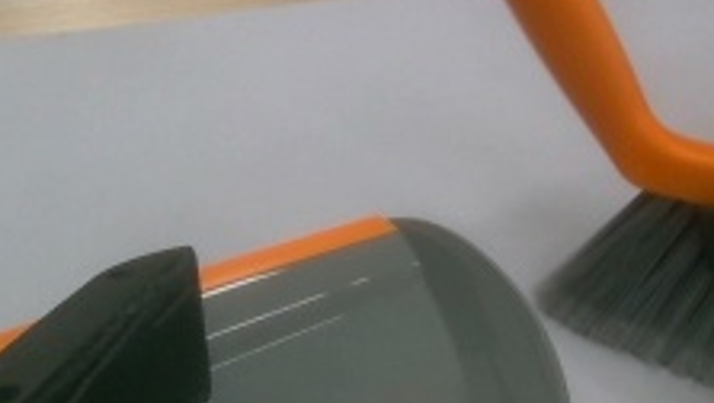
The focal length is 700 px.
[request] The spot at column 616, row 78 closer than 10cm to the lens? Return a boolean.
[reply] False
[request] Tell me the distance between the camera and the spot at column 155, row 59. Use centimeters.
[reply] 36.5cm.
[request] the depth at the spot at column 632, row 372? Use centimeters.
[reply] 22.8cm.
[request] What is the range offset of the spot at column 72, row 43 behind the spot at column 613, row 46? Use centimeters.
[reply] 16.4cm.
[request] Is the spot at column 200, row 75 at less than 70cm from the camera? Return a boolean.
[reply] True
